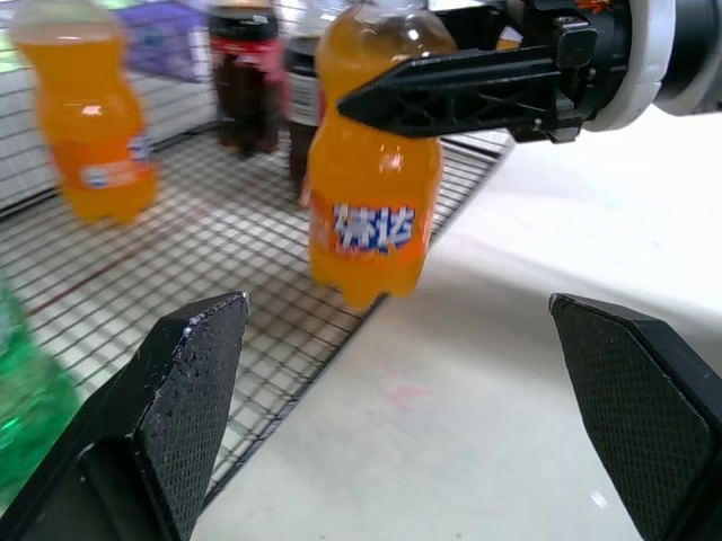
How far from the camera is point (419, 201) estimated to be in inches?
7.64

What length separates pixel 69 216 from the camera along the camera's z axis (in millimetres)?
320

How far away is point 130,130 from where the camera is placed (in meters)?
0.28

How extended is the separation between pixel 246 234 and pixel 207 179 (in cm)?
8.7

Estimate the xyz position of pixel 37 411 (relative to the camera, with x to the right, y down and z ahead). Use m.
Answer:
(-0.128, 0.056, 0.174)

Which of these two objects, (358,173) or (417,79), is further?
(358,173)

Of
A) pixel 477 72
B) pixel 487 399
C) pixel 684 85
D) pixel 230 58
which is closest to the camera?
pixel 477 72

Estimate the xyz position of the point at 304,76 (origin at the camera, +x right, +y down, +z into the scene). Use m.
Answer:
(-0.036, -0.124, 0.280)

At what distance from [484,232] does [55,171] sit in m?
0.29

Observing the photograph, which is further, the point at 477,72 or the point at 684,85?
the point at 684,85

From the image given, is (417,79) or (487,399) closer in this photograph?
(417,79)

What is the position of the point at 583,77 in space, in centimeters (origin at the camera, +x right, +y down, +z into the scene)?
(7.9, -7.0, 15.6)

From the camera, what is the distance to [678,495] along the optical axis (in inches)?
2.45

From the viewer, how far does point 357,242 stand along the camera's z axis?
0.672 feet

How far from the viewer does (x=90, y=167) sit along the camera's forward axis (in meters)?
0.28

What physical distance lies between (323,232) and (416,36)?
9.3 cm

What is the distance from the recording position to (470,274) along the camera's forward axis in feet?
0.96

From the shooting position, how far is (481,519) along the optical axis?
0.18 meters

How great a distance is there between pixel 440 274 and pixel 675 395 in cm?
22.9

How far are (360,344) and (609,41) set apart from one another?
175 mm

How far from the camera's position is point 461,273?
294 mm

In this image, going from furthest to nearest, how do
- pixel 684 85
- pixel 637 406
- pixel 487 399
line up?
1. pixel 487 399
2. pixel 684 85
3. pixel 637 406

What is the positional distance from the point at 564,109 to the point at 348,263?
0.11 metres
